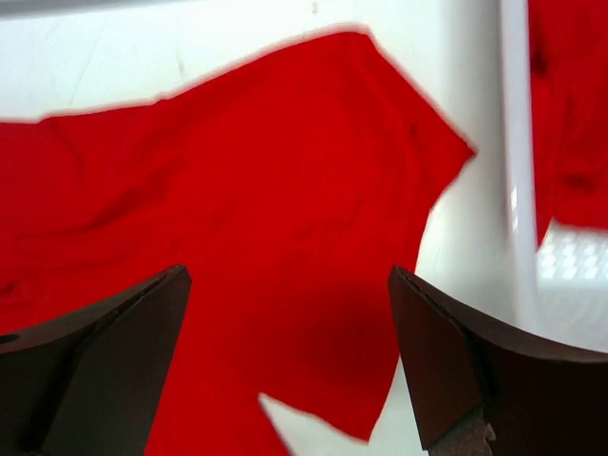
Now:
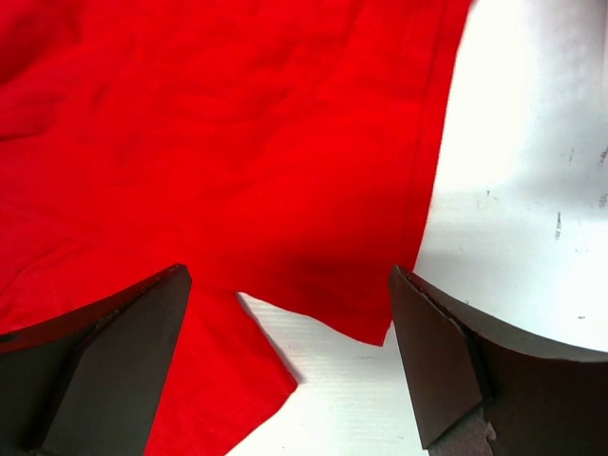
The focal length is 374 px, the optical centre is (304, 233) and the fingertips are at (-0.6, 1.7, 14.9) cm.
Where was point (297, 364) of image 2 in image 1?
[301, 455]
